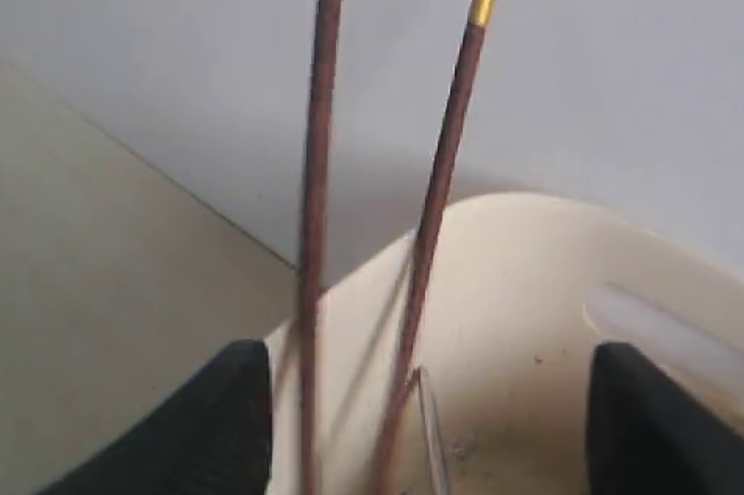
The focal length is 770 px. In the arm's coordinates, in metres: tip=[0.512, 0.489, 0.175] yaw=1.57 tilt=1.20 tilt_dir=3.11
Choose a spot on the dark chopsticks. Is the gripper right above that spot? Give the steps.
Dark chopsticks: pixel (318, 152)
Where the gripper would land: below the image
Offset right in the image ≈ -0.039 m
Offset up in the image ≈ 0.224 m
Image right, in the arm's axes = (cos(yaw), sin(yaw)) = (cos(1.57), sin(1.57)) = (0.001, 1.000)
Image up, in the arm's axes = (-sin(yaw), cos(yaw)) = (-1.000, 0.001)
Move = offset right · image right + offset up · image up = -0.039 · (0.001, 1.000) + 0.224 · (-1.000, 0.001) = (-0.224, -0.039) m
Target = tip + move = (0.512, 0.489) + (-0.224, -0.039) = (0.288, 0.450) m
Distance to move = √((-0.224)² + (-0.039)²) = 0.227 m
Lined up (within 0.02 m)? 0.227 ≥ 0.02, so no
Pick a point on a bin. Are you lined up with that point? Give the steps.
Bin: pixel (555, 292)
Where the gripper would land: below the image
Offset right in the image ≈ 0.063 m
Offset up in the image ≈ 0.130 m
Image right, in the arm's axes = (cos(yaw), sin(yaw)) = (cos(1.57), sin(1.57)) = (0.001, 1.000)
Image up, in the arm's axes = (-sin(yaw), cos(yaw)) = (-1.000, 0.001)
Move = offset right · image right + offset up · image up = 0.063 · (0.001, 1.000) + 0.130 · (-1.000, 0.001) = (-0.130, 0.063) m
Target = tip + move = (0.512, 0.489) + (-0.130, 0.063) = (0.382, 0.552) m
Distance to move = √((-0.130)² + 0.063²) = 0.144 m
Lined up (within 0.02 m)? 0.144 ≥ 0.02, so no
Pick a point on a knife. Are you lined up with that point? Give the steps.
Knife: pixel (438, 480)
Where the gripper would land: below the image
Offset right in the image ≈ 0.026 m
Offset up in the image ≈ 0.094 m
Image right, in the arm's axes = (cos(yaw), sin(yaw)) = (cos(1.57), sin(1.57)) = (0.001, 1.000)
Image up, in the arm's axes = (-sin(yaw), cos(yaw)) = (-1.000, 0.001)
Move = offset right · image right + offset up · image up = 0.026 · (0.001, 1.000) + 0.094 · (-1.000, 0.001) = (-0.094, 0.026) m
Target = tip + move = (0.512, 0.489) + (-0.094, 0.026) = (0.418, 0.515) m
Distance to move = √((-0.094)² + 0.026²) = 0.098 m
Lined up (within 0.02 m)? 0.098 ≥ 0.02, so no
